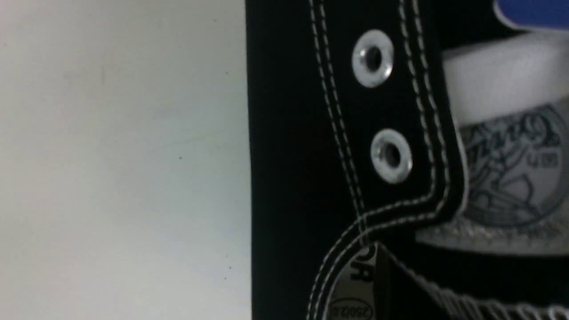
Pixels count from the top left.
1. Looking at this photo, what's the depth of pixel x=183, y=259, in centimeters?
around 17.0 cm
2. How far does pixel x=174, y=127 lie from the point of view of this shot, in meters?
around 0.159 m
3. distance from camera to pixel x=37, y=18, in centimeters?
around 15.4 cm
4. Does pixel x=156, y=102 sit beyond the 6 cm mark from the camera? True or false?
true
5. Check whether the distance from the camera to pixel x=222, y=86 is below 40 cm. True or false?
true
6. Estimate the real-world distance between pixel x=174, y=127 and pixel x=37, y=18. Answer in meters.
around 0.066 m
